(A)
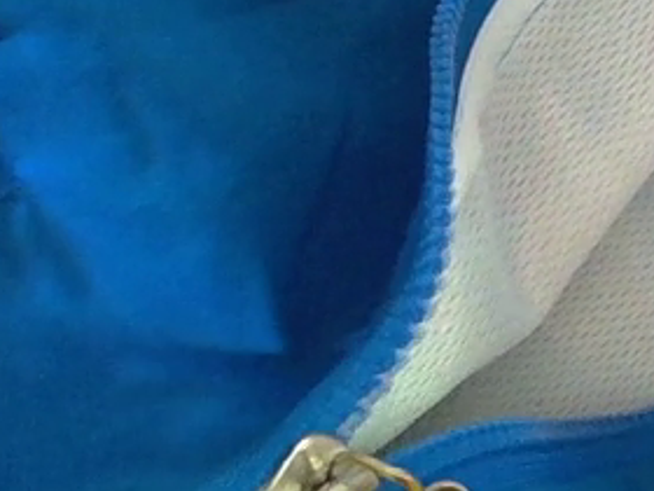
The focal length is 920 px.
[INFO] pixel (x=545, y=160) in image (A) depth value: 15.1 centimetres.
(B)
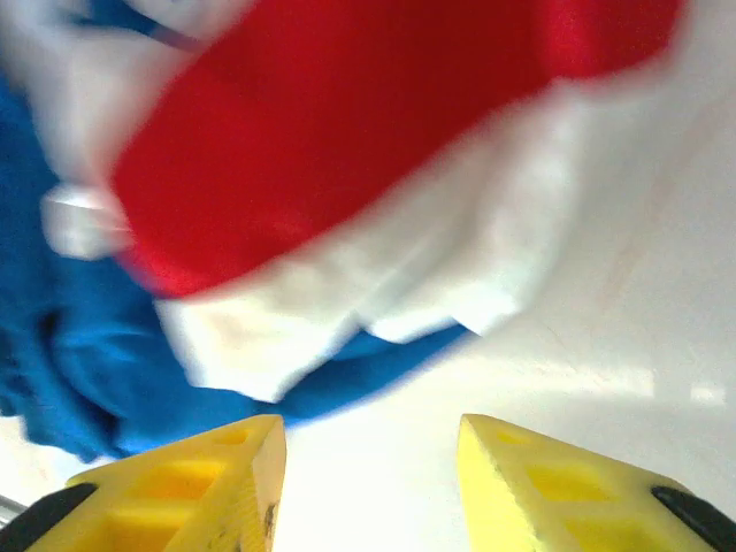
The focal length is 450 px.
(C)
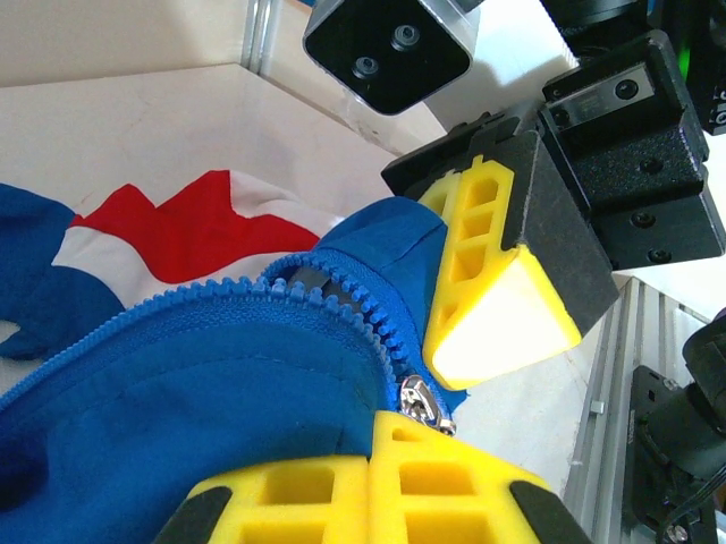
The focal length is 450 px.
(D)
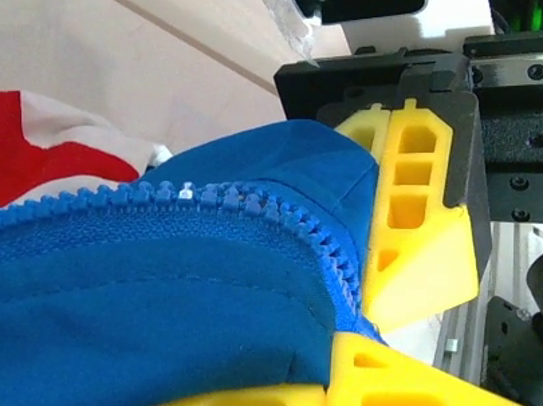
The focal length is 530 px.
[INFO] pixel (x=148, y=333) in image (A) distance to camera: 15.6 centimetres.
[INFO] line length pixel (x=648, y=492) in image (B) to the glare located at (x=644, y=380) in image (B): 8.3 centimetres.
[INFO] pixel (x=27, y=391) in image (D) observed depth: 7.3 centimetres.
